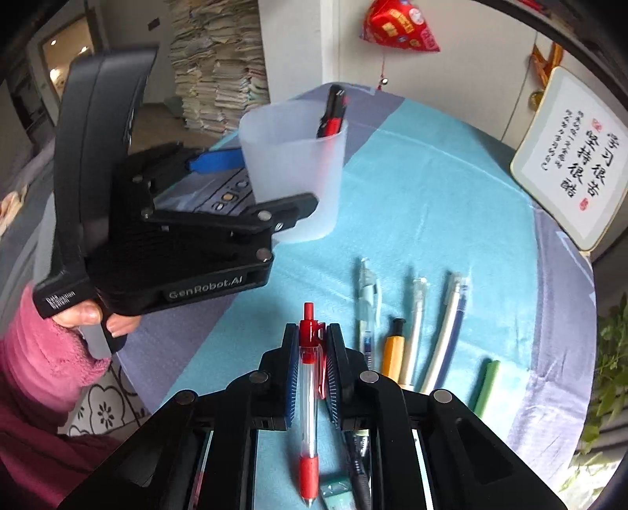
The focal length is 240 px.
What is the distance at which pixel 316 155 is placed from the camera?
12.8cm

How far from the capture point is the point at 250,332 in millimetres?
164

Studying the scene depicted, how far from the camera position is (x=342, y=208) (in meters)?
0.218

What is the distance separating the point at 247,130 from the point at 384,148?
0.641ft

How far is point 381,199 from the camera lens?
8.81 inches

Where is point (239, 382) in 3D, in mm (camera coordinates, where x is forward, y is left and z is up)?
(69, 23, -37)

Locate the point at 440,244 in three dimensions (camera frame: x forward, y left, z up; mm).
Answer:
(197, -117, 22)

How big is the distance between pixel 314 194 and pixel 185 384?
162mm

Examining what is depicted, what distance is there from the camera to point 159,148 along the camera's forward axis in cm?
14.0

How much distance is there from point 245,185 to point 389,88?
589mm

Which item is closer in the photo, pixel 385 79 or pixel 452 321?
pixel 452 321

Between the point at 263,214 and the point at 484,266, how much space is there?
0.650ft

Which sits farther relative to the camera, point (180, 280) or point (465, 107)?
point (465, 107)

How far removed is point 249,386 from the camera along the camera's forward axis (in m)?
0.068

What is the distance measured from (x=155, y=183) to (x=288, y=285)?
12.0 cm

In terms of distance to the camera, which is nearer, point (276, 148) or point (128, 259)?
point (128, 259)

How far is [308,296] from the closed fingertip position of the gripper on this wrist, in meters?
0.050

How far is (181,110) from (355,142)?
70.90 inches

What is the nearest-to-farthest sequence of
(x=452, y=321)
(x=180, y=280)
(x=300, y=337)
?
(x=180, y=280), (x=300, y=337), (x=452, y=321)

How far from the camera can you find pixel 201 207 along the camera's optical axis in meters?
0.224

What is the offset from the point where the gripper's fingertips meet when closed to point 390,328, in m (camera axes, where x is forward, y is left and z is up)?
(0.032, -0.055, -0.006)

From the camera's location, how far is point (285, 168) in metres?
0.133

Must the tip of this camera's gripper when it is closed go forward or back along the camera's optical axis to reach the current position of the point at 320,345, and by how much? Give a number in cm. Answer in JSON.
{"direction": "back", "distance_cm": 2.0}

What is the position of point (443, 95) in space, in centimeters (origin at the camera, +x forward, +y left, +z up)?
(44.6, -34.7, 45.6)

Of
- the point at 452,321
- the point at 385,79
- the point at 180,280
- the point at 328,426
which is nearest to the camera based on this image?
the point at 180,280

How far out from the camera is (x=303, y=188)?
0.484 feet

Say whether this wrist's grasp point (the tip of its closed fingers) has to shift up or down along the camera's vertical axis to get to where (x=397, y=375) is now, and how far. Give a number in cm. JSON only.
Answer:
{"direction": "down", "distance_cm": 3.3}
